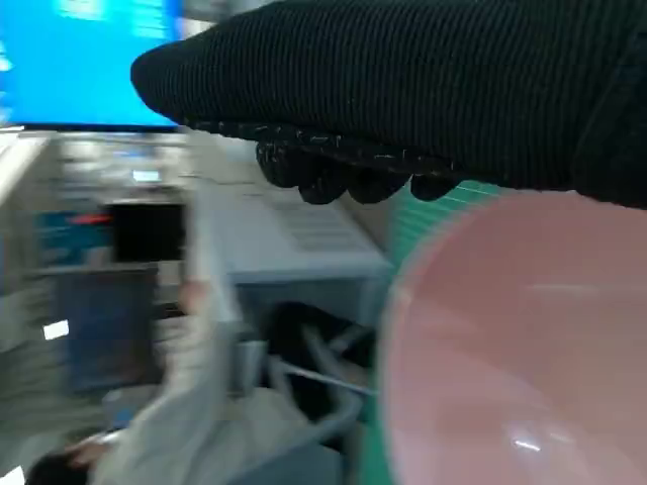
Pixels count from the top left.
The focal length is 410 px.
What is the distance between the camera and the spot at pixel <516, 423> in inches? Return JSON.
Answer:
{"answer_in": 6.6}
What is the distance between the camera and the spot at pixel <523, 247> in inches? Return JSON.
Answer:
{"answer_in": 5.9}
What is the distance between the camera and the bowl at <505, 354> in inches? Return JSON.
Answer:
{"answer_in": 6.5}
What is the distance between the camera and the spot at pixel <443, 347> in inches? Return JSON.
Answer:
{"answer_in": 6.8}
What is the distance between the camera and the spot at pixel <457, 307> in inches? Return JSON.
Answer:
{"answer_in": 6.6}
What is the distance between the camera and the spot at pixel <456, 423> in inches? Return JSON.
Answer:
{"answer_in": 6.7}
